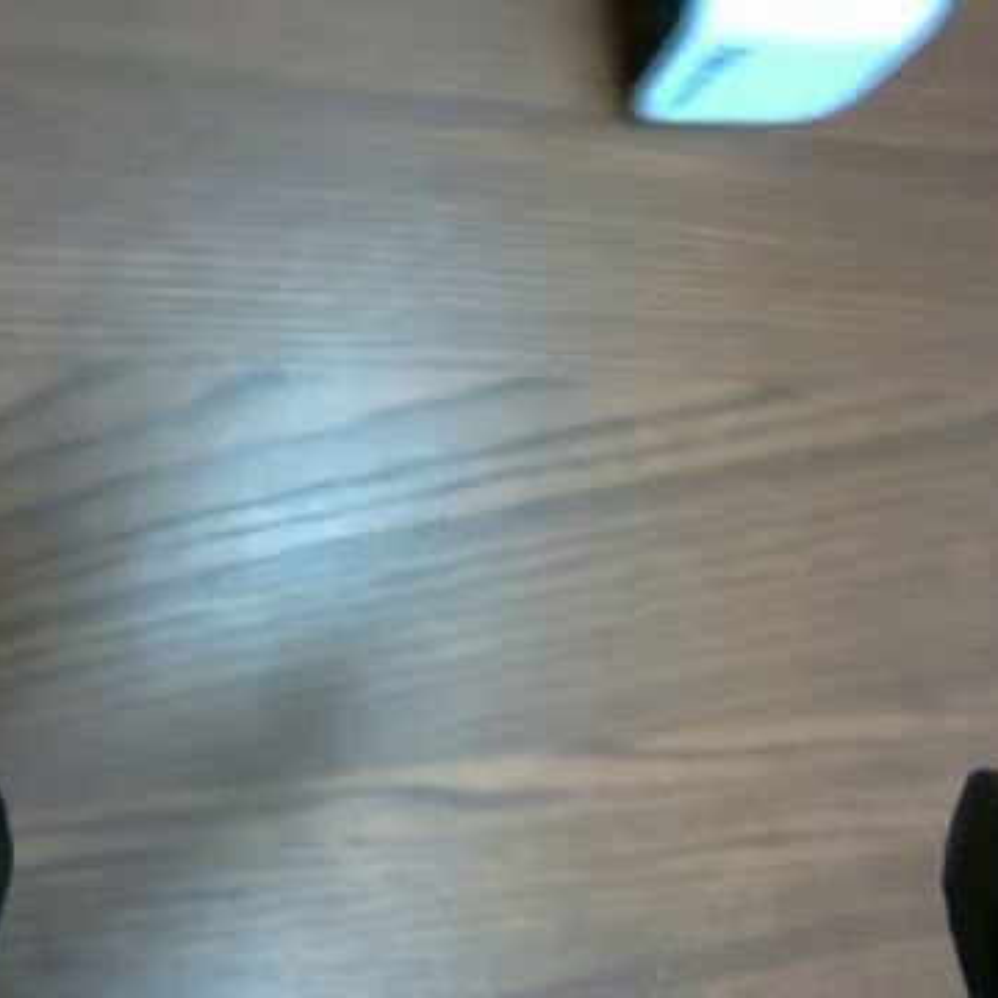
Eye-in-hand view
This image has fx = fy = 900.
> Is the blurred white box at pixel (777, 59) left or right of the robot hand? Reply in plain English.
Relative to the gripper, the blurred white box at pixel (777, 59) is on the right.
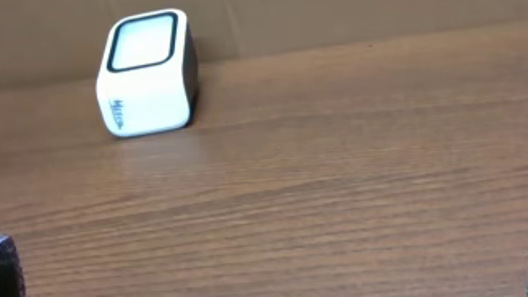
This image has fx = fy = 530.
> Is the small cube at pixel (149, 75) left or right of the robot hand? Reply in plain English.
Relative to the gripper, the small cube at pixel (149, 75) is on the left.
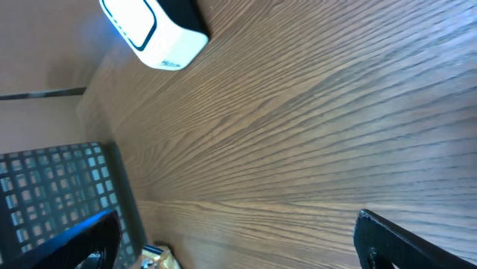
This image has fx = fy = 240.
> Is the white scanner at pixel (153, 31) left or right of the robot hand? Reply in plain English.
Relative to the gripper, the white scanner at pixel (153, 31) is on the left.
